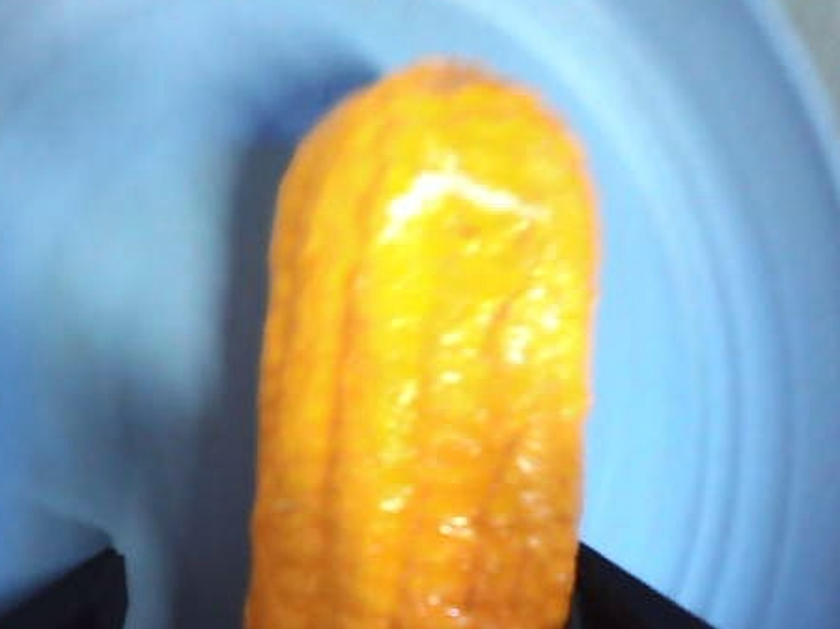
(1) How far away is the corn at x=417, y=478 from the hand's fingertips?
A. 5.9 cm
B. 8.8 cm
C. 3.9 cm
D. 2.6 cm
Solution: D.
